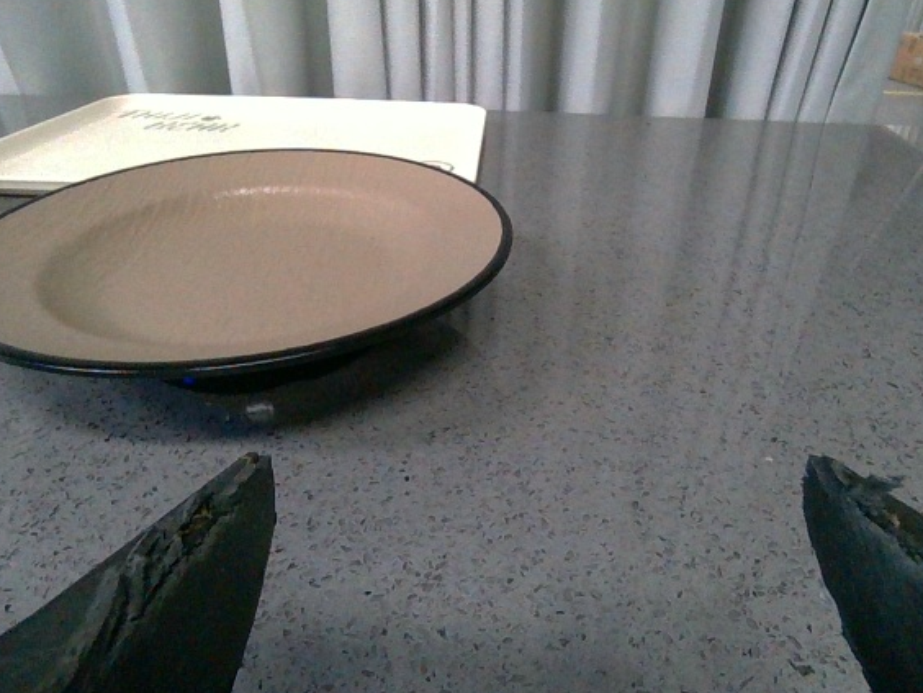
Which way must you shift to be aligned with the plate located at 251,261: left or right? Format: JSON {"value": "left"}
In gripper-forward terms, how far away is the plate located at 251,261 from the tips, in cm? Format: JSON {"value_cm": 20.8}
